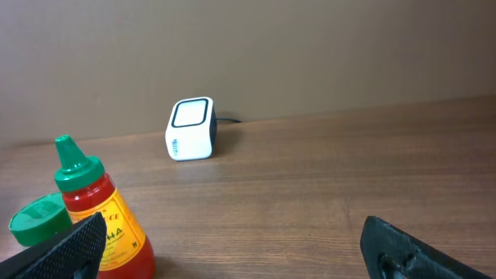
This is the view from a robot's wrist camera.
| lateral move to align with the green-lidded jar seen at (41, 220) (centimetres; count right as positive) | -21.6 |
